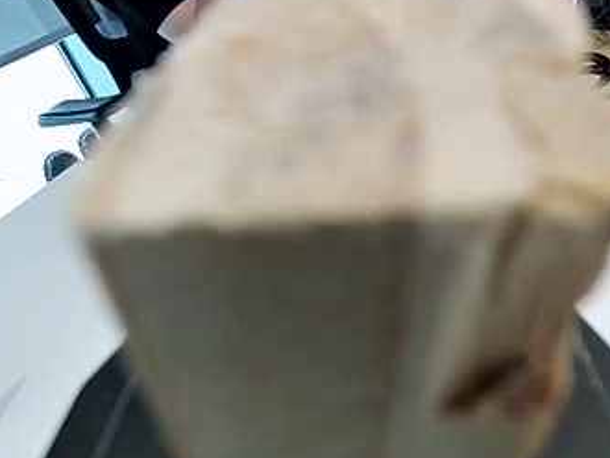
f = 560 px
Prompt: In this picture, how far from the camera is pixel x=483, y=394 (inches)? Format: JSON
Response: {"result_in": 2.0}

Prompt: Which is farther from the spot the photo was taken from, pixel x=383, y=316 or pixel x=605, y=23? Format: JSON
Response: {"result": "pixel x=605, y=23"}

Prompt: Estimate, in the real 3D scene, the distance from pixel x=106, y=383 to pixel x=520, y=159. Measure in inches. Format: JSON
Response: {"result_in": 2.1}

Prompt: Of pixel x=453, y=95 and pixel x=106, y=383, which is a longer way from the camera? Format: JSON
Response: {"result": "pixel x=106, y=383"}

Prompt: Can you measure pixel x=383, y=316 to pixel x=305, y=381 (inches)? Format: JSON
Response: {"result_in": 0.4}

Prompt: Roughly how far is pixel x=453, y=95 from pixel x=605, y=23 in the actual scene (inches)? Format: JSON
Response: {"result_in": 24.6}

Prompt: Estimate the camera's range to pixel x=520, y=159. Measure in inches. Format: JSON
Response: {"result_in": 1.8}

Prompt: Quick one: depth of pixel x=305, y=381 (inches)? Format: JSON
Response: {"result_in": 2.0}

